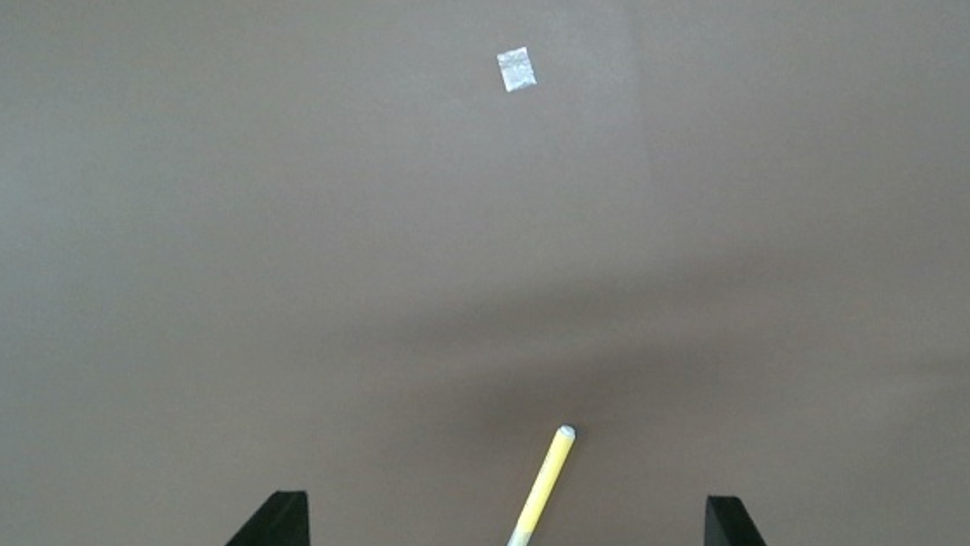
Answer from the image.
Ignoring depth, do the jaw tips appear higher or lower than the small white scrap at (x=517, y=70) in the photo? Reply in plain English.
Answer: The jaw tips are lower in the photo.
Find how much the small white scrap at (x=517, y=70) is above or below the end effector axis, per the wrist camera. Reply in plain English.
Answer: The small white scrap at (x=517, y=70) is 174 millimetres up.
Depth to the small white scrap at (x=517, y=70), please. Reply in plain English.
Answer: 524 millimetres or so.
